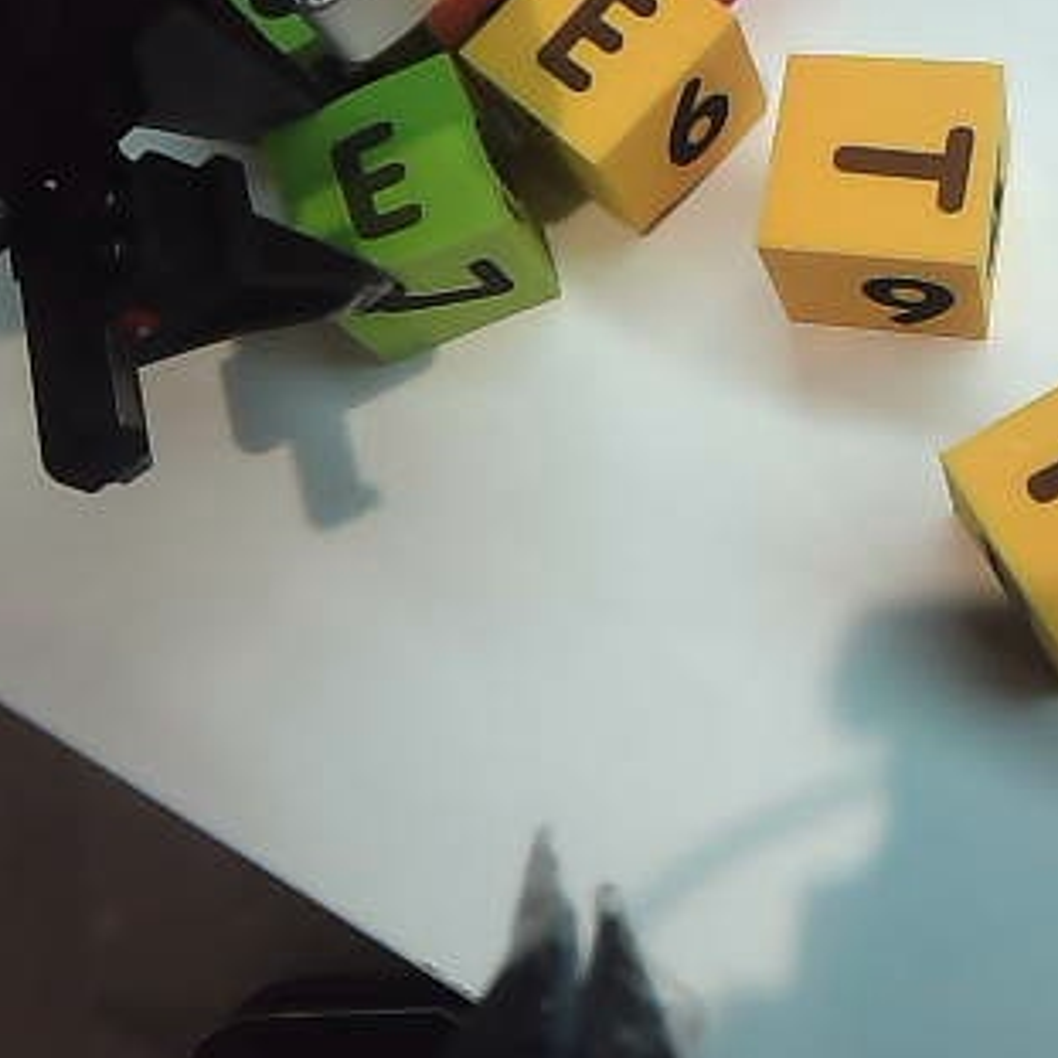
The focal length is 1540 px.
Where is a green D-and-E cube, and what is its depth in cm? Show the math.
Position in the image: (382, 175)
Endpoints: (348, 93), (469, 329)
Size in the image = sqrt((469 - 348)^2 + (329 - 93)^2) = 265 px
Real size ≈ 6.7 cm
Depth = focal length * real size / size in the image = 1540 * 6.7 / 265 = 38.9 cm
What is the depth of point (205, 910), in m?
1.151
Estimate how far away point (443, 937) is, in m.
0.362
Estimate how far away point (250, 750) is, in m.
0.385
